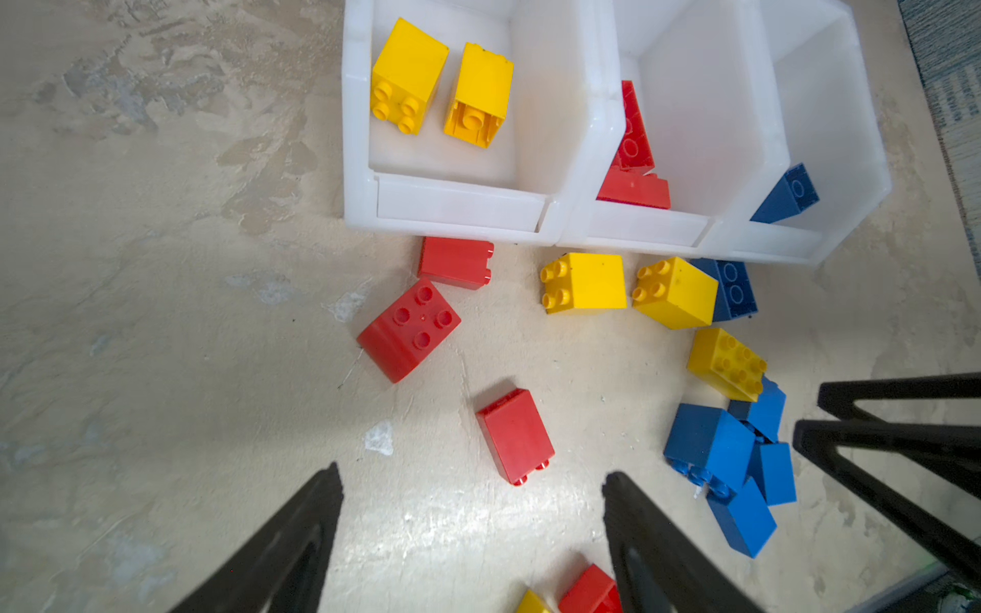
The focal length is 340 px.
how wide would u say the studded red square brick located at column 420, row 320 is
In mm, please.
31
